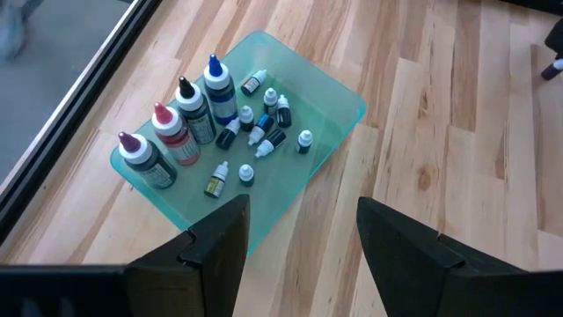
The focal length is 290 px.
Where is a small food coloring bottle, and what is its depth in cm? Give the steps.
Location: (217, 180)
Opposite edges: (210, 196), (227, 162)
Size in pixels = sqrt((227 - 210)**2 + (196 - 162)**2) = 38 px
Physical size ~ 4.9 cm
Distance from the camera = focal length * physical size / size in pixels = 290 * 4.9 / 38 = 37.4 cm
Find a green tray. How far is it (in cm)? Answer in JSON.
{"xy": [327, 106], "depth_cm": 41.2}
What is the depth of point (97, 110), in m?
0.399
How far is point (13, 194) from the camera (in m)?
0.330
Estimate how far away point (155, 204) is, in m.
0.353
